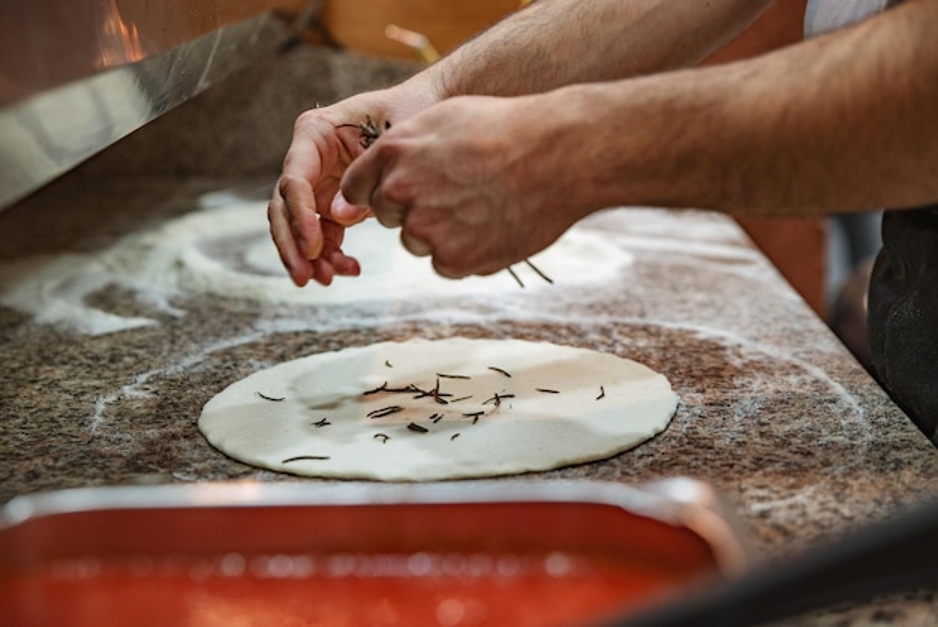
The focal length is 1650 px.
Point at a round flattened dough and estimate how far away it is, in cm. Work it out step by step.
Location: (456, 437)
Edge pixels: (200, 419), (676, 401)
Size in the image = √((676 - 200)² + (419 - 401)²) = 476 px
Real size ≈ 25.0 cm
Distance = focal length · real size / size in the image = 1650 · 25.0 / 476 = 86.7 cm
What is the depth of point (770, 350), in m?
0.977
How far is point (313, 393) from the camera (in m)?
0.900
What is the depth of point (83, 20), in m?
0.751
